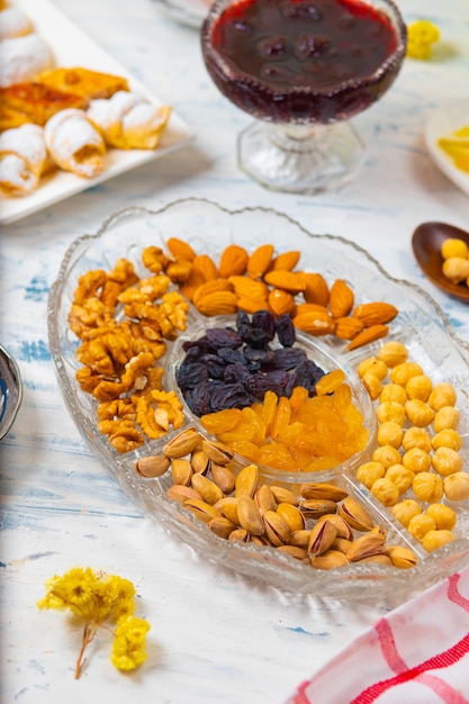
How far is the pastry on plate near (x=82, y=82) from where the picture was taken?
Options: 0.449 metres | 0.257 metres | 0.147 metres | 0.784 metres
0.784 metres

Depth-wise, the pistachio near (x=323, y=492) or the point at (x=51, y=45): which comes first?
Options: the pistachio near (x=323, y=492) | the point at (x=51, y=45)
the pistachio near (x=323, y=492)

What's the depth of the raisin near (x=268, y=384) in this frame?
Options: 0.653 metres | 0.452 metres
0.653 metres

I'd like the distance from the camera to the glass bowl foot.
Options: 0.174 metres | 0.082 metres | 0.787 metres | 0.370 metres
0.787 metres

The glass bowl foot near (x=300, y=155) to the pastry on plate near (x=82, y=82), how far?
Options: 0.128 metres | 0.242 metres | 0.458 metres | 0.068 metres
0.128 metres

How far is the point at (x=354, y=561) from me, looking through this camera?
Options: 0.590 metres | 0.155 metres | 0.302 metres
0.590 metres

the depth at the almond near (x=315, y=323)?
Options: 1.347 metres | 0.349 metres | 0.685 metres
0.685 metres

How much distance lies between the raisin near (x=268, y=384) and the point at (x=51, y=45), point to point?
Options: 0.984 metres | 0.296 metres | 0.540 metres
0.296 metres

